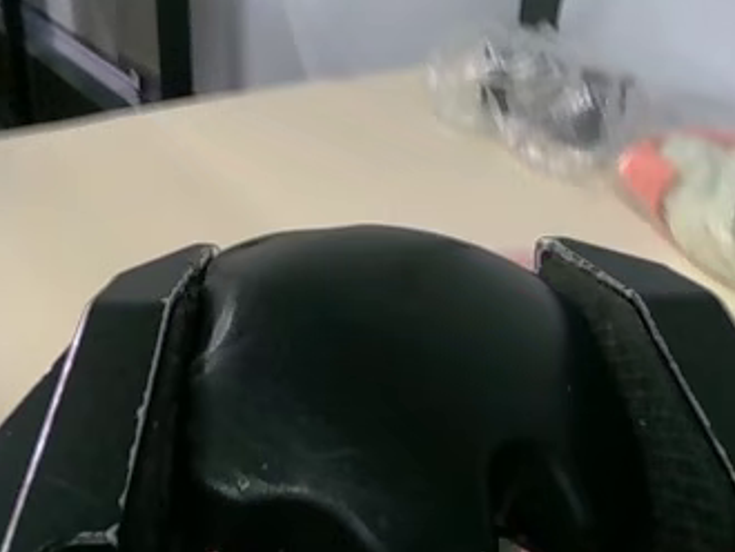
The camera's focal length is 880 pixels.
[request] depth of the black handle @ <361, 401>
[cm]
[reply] 7.0 cm
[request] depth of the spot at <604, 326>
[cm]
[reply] 8.1 cm
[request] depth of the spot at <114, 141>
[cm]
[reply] 80.6 cm
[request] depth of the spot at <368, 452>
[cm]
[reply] 6.7 cm
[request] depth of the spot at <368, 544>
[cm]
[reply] 6.4 cm
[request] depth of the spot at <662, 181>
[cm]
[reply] 66.6 cm
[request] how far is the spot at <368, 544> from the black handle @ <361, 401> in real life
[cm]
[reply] 1.1 cm
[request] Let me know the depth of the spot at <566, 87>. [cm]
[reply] 77.7 cm
